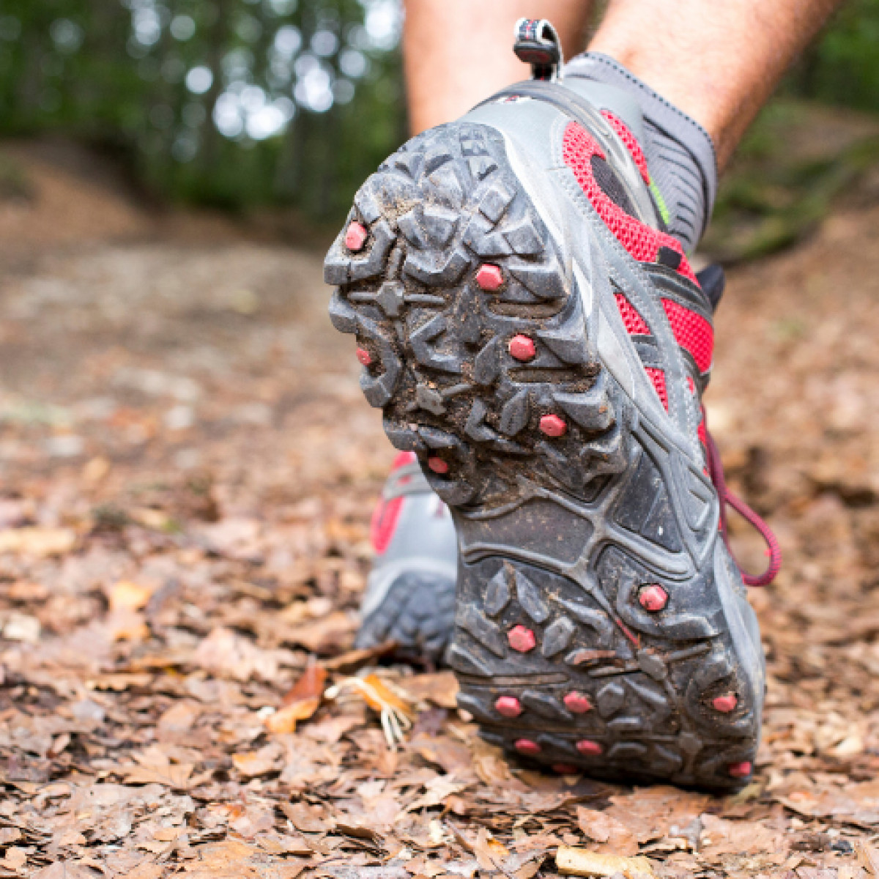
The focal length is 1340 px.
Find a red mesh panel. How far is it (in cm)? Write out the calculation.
Position in the image: (612, 212)
Opposite edges: (565, 129), (694, 282)
Size in pixels = √((694 − 565)² + (282 − 129)²) = 200 px
Physical size ≈ 7.1 cm
Depth = focal length × physical size / size in pixels = 1340 × 7.1 / 200 = 47.6 cm
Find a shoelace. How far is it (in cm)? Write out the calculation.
Position in the image: (746, 514)
Opposite edges: (705, 431), (772, 579)
Size in pixels = √((772 − 705)² + (579 − 431)²) = 162 px
Physical size ≈ 6.5 cm
Depth = focal length × physical size / size in pixels = 1340 × 6.5 / 162 = 53.8 cm
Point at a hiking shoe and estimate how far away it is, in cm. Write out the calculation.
Position in the image: (557, 431)
Opposite edges: (478, 109), (652, 779)
Size in pixels = √((652 − 478)² + (779 − 109)²) = 692 px
Physical size ≈ 24.7 cm
Depth = focal length × physical size / size in pixels = 1340 × 24.7 / 692 = 47.8 cm
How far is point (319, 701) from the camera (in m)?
0.57
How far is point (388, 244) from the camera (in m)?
0.45
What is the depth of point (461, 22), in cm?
62.5
